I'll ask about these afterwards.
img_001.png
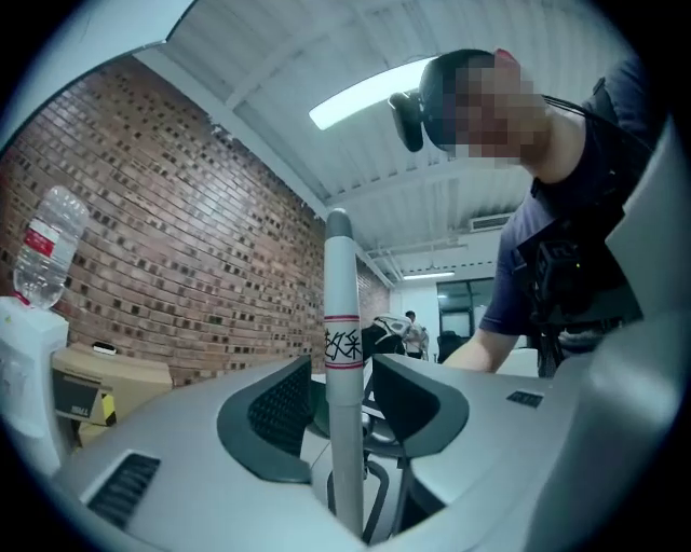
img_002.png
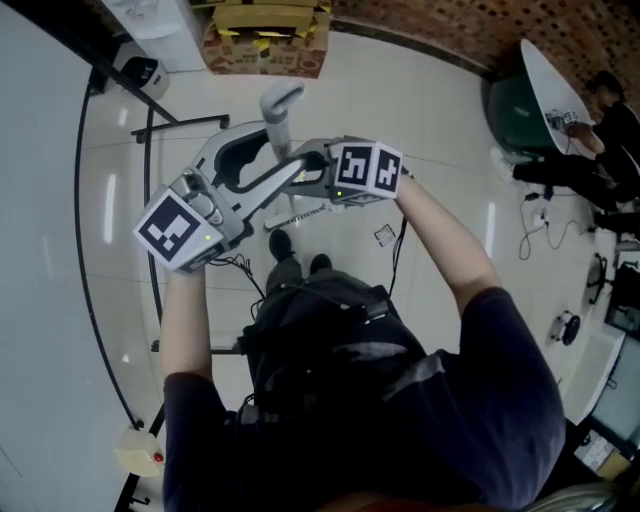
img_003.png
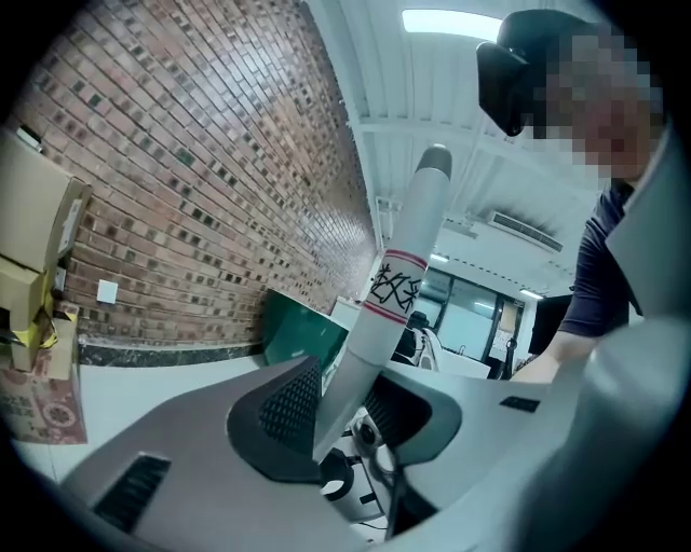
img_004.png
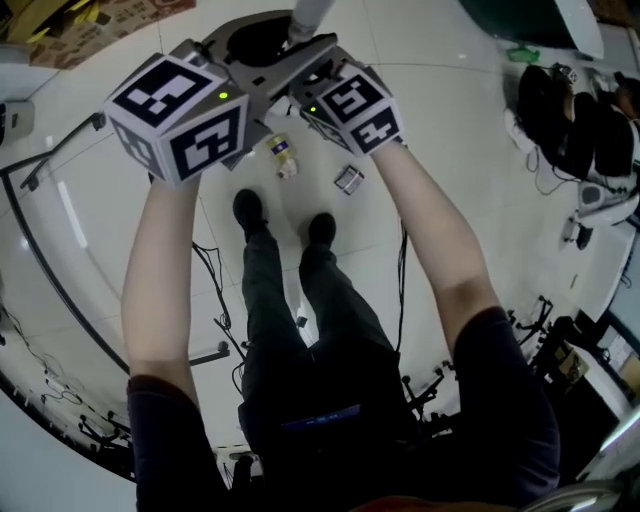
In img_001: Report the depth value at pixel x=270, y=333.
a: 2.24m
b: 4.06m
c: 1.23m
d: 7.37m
c: 1.23m
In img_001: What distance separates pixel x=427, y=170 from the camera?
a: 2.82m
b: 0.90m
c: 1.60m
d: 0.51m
c: 1.60m
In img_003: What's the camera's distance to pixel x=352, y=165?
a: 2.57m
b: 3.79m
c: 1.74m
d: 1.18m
c: 1.74m
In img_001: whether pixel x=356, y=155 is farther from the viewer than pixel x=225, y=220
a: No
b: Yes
b: Yes
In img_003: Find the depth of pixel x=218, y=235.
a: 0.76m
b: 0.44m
a: 0.76m
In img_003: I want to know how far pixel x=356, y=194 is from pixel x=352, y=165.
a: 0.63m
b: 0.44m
b: 0.44m
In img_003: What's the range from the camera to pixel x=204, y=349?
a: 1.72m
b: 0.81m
b: 0.81m
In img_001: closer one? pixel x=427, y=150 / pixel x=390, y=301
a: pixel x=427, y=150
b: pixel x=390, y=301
a: pixel x=427, y=150
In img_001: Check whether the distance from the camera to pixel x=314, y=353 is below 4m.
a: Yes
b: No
a: Yes
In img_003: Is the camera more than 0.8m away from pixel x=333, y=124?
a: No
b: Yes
b: Yes
